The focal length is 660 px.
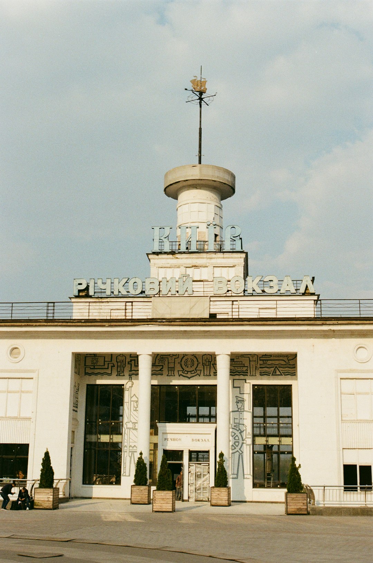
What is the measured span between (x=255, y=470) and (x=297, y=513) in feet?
27.5

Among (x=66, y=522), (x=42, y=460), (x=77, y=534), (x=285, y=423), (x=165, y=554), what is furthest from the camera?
(x=285, y=423)

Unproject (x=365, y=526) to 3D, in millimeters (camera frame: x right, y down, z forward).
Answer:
(7148, 9774, 26453)

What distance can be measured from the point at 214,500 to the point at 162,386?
8.52 metres

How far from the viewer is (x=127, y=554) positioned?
1784cm

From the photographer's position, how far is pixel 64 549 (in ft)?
61.0

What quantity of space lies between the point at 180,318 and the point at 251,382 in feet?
19.8

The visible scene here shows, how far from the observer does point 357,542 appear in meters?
20.8

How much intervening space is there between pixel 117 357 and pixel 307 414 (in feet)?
40.6

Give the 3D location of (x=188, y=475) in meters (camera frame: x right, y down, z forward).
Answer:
(0.13, 11.31, 38.75)

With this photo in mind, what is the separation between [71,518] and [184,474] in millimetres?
11963

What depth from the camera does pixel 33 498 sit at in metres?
32.3

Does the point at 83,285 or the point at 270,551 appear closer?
the point at 270,551

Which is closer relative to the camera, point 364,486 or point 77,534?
point 77,534

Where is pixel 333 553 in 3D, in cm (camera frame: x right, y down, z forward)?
(405, 750, 1827)

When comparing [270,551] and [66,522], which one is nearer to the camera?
[270,551]

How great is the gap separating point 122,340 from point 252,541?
760 inches

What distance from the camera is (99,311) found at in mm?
45156

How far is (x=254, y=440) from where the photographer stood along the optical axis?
3931 cm

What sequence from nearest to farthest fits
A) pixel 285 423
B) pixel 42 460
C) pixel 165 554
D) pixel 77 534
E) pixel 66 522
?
pixel 165 554 → pixel 77 534 → pixel 66 522 → pixel 42 460 → pixel 285 423

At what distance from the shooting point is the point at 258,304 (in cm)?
4422

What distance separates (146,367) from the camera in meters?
38.2

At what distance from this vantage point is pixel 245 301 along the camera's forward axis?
44281 millimetres
